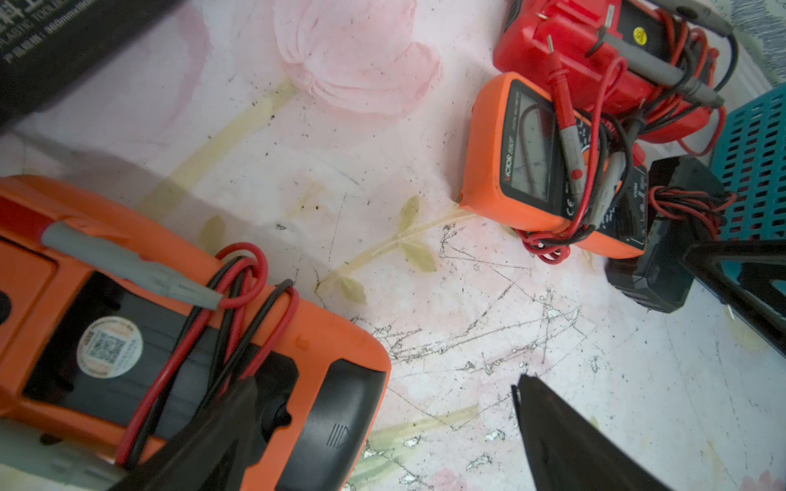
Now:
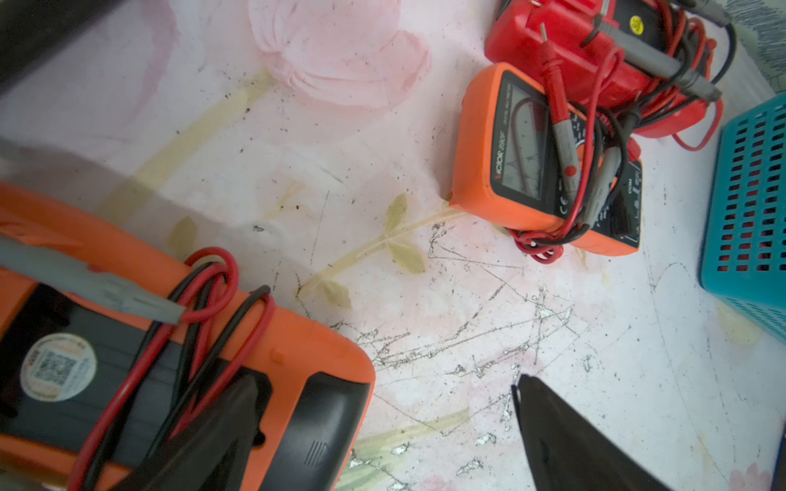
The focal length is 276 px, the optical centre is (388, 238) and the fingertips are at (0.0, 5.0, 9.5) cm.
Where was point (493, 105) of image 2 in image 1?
[503, 112]
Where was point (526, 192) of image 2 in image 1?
[534, 194]
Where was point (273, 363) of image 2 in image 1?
[299, 349]
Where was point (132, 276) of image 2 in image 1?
[175, 266]
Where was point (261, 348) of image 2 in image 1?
[288, 335]
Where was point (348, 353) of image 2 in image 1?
[366, 343]
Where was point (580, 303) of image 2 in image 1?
[587, 304]
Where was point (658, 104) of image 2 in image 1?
[662, 111]
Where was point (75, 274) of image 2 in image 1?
[129, 262]
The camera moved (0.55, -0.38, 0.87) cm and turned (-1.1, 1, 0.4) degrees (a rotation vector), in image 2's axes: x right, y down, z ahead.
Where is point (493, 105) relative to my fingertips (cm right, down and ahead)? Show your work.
Match in image 1: (503, 112)
Lens distortion: small
Corrected for the turn = (503, 112) rotated by (1.1, -1, -0.4) degrees = (497, 106)
Disparity in x = 497 - 493 = 4 px, too small to triangulate
Estimated depth ≈ 15.0 cm
Right of the camera ≈ 5.8 cm
Down from the camera ≈ -6.8 cm
From the fingertips = (right, down, depth) - fingertips = (5.8, -6.8, 15.0) - (0.0, 5.0, 9.5) = (5.8, -11.8, 5.5) cm
If I closed now, would that point be between the fingertips? no
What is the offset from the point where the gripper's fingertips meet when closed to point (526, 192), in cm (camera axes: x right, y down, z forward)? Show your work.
Match in image 1: (534, 194)
Lens distortion: small
Corrected for the turn = (534, 194) rotated by (1.1, -1, -0.4) degrees = (528, 188)
Disparity in y = 188 - 192 = -4 px, too small to triangulate
Estimated depth ≈ 15.8 cm
Right of the camera = (x - centre x) × depth / focal length = (526 - 388) × 15.8 / 276 = 7.9 cm
Down from the camera = (y - centre y) × depth / focal length = (192 - 238) × 15.8 / 276 = -2.6 cm
From the fingertips = (right, down, depth) - fingertips = (7.9, -2.6, 15.8) - (0.0, 5.0, 9.5) = (7.9, -7.6, 6.3) cm
If I closed now, would that point be between the fingertips? no
